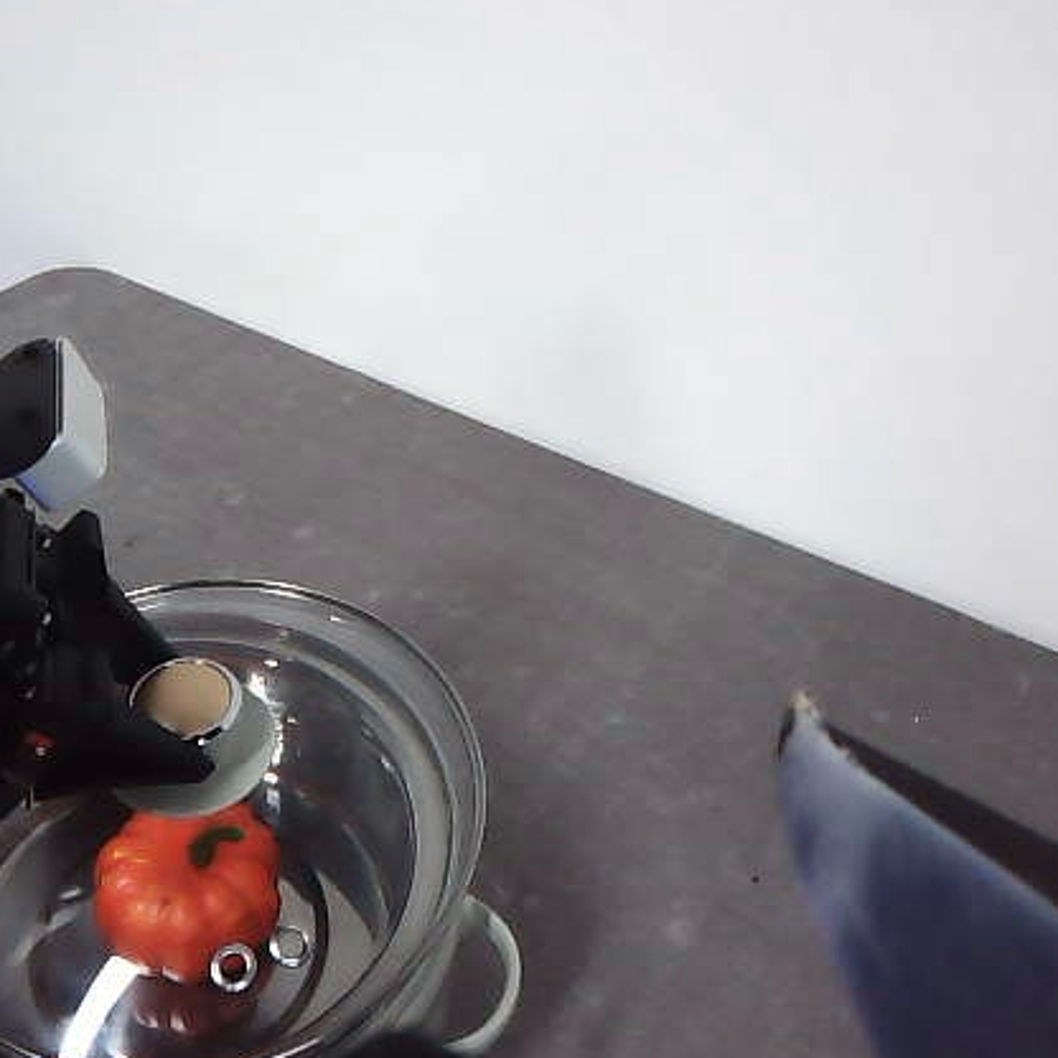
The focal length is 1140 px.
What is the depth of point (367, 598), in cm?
77.4
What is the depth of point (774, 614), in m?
0.78
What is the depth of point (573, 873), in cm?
61.9
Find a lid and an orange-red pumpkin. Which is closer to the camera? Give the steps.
Lid: at (375, 787), depth ≈ 54.9 cm
Orange-red pumpkin: at (186, 896), depth ≈ 48.4 cm
Compare the depths: 48.4 < 54.9
Closer to the camera: orange-red pumpkin
